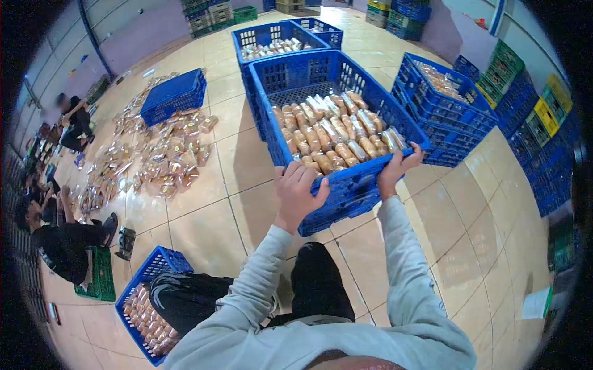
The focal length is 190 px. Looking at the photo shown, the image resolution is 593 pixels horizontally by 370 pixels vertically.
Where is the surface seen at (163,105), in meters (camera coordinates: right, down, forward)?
(-1.091, -0.665, 1.175)

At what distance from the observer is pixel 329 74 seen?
29.64 inches

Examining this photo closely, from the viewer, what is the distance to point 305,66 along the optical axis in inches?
27.30

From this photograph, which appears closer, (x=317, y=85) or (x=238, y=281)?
(x=238, y=281)

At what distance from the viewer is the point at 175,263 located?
0.687 meters

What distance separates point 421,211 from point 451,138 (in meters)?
0.495

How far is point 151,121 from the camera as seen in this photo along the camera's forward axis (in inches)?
46.73

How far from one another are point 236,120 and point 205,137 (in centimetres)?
23.9

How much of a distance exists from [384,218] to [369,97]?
457mm

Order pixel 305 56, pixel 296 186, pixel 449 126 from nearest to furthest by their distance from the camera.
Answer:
pixel 296 186 → pixel 305 56 → pixel 449 126

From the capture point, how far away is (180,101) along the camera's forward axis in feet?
3.881

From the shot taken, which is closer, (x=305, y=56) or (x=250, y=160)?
(x=305, y=56)

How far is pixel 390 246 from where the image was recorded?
375 mm

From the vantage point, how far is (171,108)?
118.7 cm

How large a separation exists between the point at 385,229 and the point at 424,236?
0.632 meters

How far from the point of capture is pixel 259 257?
1.213ft

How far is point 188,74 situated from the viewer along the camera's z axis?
1.211 metres

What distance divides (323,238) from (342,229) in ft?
0.325

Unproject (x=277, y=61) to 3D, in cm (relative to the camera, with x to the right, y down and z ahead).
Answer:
(-7.2, -48.6, 62.4)

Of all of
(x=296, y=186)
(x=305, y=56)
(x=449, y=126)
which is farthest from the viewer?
(x=449, y=126)

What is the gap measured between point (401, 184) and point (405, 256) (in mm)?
753

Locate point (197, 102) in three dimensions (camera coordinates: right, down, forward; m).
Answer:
(-0.767, -0.653, 1.224)
